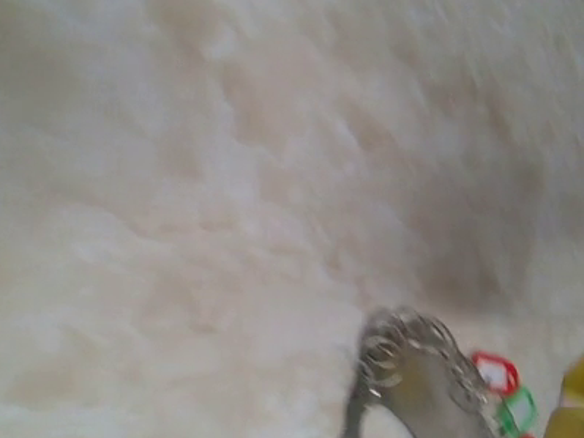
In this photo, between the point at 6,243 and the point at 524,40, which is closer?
the point at 6,243

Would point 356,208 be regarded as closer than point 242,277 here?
No

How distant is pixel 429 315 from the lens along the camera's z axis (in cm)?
34.6

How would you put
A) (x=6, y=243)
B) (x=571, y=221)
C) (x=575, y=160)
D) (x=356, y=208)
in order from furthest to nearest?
(x=575, y=160) > (x=571, y=221) > (x=356, y=208) > (x=6, y=243)

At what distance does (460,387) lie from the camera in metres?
0.352

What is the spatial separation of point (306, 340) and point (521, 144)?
28.9cm

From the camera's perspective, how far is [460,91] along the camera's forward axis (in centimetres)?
42.3

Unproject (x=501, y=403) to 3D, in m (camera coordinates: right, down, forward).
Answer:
(0.135, 0.119, 0.378)

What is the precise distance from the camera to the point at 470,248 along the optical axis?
1.283 ft

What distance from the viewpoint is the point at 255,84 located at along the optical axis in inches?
11.35

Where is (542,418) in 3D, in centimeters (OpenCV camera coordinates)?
(17.5, 14.0, 41.1)

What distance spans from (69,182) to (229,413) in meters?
0.115

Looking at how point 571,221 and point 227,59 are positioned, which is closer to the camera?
point 227,59

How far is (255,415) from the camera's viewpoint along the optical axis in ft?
0.817

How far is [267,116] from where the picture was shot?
0.289 metres

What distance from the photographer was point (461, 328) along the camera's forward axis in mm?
366

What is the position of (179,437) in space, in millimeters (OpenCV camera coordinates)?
(-44, 86, 223)

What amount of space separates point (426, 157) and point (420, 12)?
0.360ft

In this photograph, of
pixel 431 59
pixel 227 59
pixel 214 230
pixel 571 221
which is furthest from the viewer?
pixel 571 221

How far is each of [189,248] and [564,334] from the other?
341 millimetres

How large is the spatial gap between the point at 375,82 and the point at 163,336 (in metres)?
0.210

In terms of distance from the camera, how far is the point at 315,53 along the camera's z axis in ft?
1.064

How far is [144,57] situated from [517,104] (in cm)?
34.4
